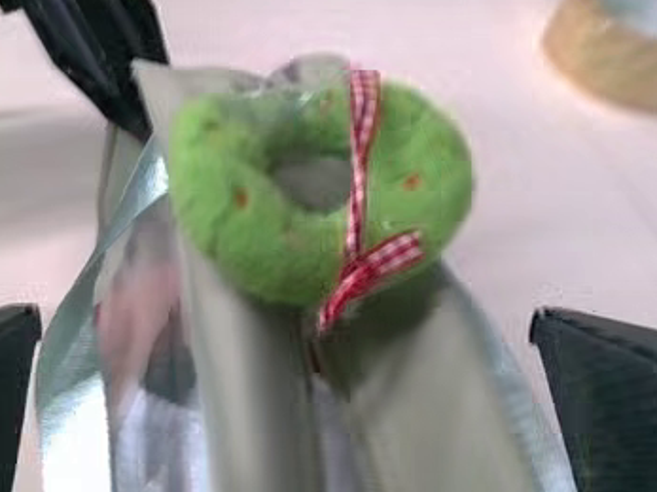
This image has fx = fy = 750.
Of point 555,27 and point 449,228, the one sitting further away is point 555,27.
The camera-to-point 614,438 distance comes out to 9 cm.
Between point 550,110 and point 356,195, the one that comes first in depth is point 356,195.
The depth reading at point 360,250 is 15 cm.
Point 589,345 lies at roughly 9 cm from the camera.
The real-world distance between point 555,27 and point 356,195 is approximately 40 cm.
